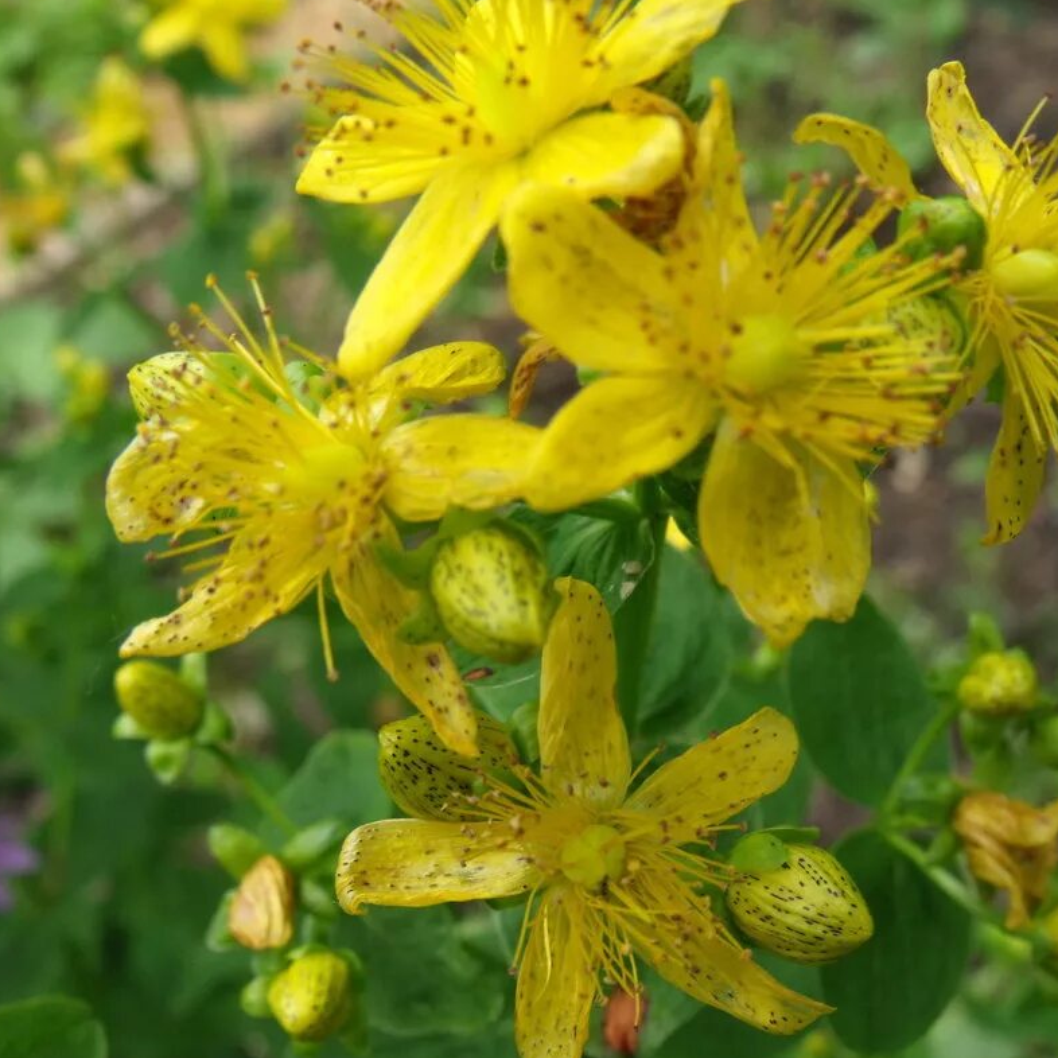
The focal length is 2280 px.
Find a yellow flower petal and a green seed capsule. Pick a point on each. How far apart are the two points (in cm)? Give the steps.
Yellow flower petal: pixel (580, 701), depth ~ 11.5 cm
Green seed capsule: pixel (802, 906), depth ~ 11.6 cm
Gap in the image plane ~ 1.5 cm
Depth gap = 11.6 - 11.5 = 0.1 cm
Distance = sqrt(gap in the image plane**2 + depth gap**2) = sqrt(1.5**2 + 0.1**2) = 1.5 cm
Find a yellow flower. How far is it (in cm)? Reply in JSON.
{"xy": [735, 370], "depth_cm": 11.4}
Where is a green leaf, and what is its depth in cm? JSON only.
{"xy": [895, 952], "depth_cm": 13.3}
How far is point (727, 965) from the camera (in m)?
0.119
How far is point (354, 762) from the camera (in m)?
0.143
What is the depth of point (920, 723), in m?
0.140
